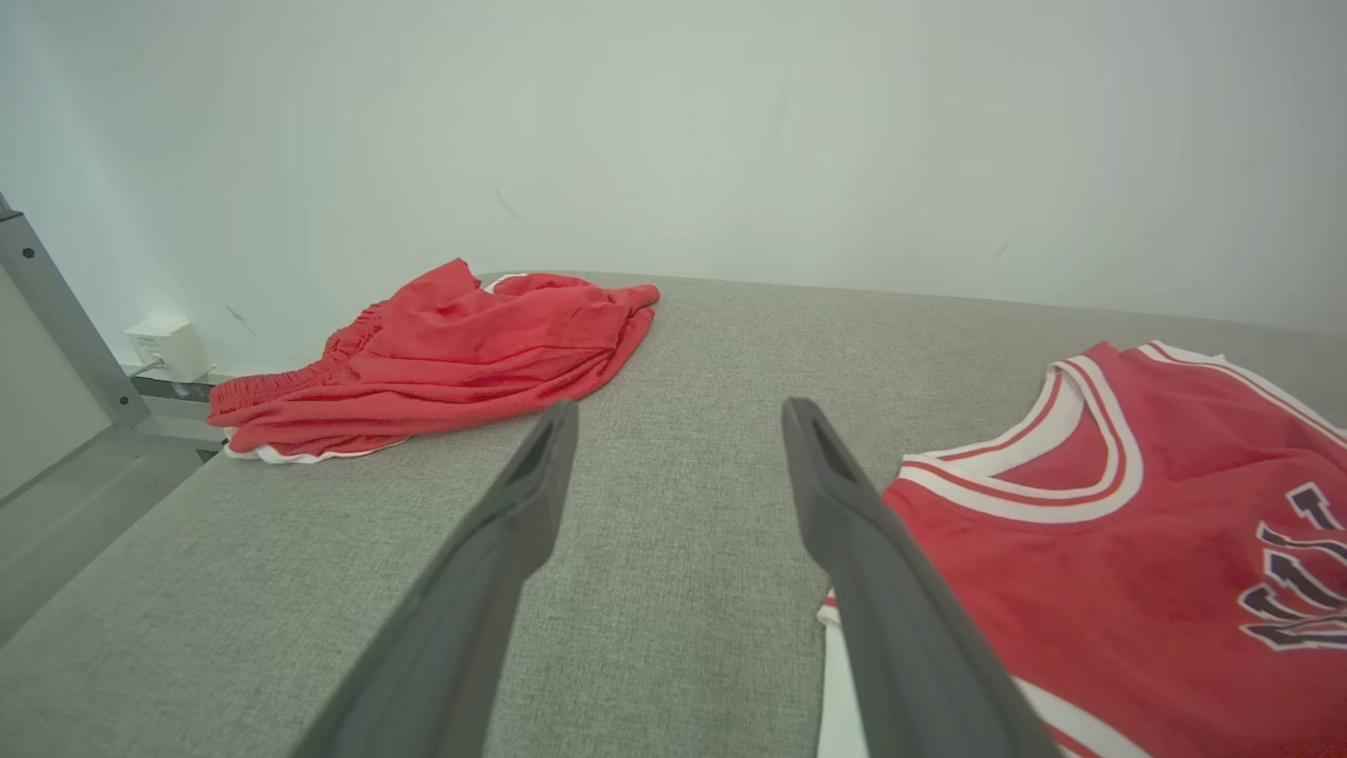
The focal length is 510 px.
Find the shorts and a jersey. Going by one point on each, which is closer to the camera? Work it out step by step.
Shorts: at (454, 348), depth ~ 27.7 cm
Jersey: at (1136, 558), depth ~ 18.0 cm
Compare the depths: 18.0 < 27.7
Answer: jersey
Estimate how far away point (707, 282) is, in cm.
45.0
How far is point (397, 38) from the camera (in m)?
0.524
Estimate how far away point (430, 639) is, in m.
0.060
